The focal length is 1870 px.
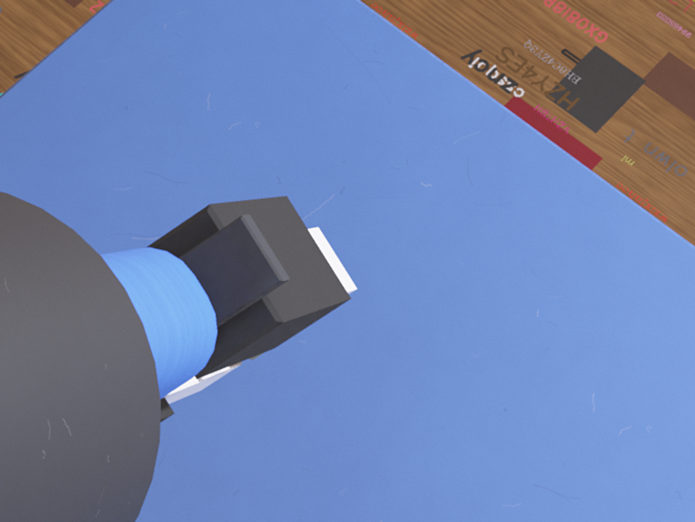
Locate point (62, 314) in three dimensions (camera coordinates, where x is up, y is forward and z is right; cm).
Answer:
(-0.8, 27.5, -4.2)

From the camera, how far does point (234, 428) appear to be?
24.39 inches

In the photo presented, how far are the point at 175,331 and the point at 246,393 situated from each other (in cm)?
28.8

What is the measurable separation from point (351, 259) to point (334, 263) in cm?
16.9

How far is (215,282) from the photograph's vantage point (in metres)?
0.37

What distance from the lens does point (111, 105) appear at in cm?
67.6

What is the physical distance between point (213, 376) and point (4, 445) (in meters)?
0.23

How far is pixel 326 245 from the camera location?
483 mm

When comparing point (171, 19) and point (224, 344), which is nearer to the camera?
point (224, 344)

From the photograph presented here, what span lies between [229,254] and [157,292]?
0.098 ft

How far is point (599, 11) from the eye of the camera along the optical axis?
181.8cm

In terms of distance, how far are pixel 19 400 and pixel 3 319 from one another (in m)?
0.01

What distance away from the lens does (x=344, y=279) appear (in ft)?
1.57

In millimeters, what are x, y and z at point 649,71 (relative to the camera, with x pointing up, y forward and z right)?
(180, 1786, 288)

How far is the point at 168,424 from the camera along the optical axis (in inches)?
24.39

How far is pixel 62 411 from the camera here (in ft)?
0.86

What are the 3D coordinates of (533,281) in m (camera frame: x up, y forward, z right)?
(-0.007, 0.646, 0.064)

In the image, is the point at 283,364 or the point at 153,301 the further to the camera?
the point at 283,364

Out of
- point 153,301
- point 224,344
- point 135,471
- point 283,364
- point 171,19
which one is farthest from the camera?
point 171,19

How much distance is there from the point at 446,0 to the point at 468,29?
0.128 ft

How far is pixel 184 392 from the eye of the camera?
0.47m

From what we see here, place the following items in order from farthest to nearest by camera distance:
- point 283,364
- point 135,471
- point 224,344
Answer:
point 283,364, point 224,344, point 135,471

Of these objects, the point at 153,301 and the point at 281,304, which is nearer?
the point at 153,301
